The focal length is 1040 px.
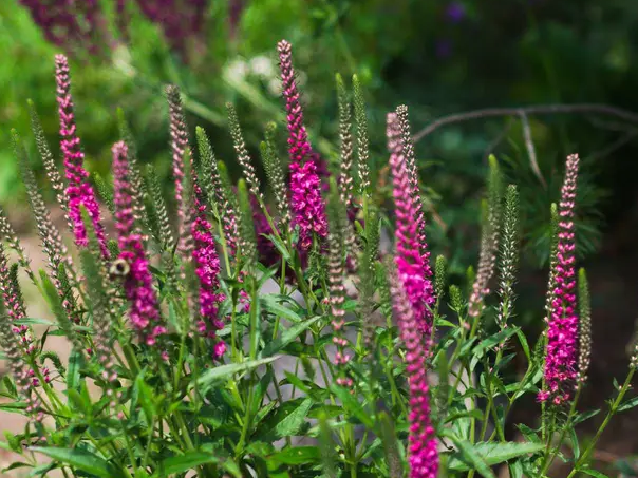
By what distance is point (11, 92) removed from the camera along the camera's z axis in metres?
5.14

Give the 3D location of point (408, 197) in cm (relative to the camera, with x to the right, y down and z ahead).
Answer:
(14, -6, 163)

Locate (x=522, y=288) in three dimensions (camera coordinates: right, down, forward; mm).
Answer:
(678, 166, 3489)

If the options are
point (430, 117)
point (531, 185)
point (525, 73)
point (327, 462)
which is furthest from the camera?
point (525, 73)

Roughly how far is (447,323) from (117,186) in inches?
27.0

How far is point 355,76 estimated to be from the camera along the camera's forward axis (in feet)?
6.09

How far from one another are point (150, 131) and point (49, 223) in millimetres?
2783

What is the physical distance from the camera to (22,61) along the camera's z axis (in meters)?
5.37

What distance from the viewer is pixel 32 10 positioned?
3442 millimetres

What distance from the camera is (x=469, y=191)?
166 inches

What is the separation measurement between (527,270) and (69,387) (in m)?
2.34

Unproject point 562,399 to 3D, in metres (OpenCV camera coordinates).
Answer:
(0.44, 0.29, 1.89)

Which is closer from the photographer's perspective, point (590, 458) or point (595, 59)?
point (590, 458)

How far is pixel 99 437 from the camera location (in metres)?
1.78

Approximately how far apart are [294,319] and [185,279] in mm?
314

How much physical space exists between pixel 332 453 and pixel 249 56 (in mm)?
3326

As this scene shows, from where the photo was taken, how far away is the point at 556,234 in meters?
1.95

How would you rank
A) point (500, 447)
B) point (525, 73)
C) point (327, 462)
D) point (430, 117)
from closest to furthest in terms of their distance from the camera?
point (327, 462) → point (500, 447) → point (430, 117) → point (525, 73)

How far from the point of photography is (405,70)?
4.94m

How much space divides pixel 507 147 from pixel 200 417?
2.32 metres

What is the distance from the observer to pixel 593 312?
395cm

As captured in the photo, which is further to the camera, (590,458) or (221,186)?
(590,458)

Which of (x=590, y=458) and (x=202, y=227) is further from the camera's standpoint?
(x=590, y=458)
